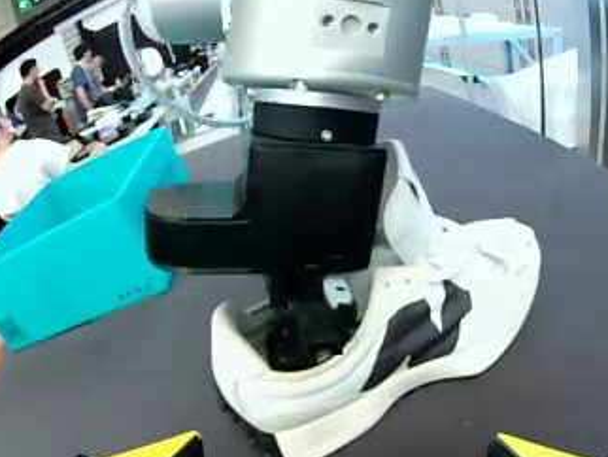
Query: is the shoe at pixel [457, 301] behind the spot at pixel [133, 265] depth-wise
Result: No
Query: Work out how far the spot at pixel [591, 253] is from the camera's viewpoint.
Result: 34 centimetres
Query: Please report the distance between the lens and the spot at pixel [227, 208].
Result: 18 centimetres
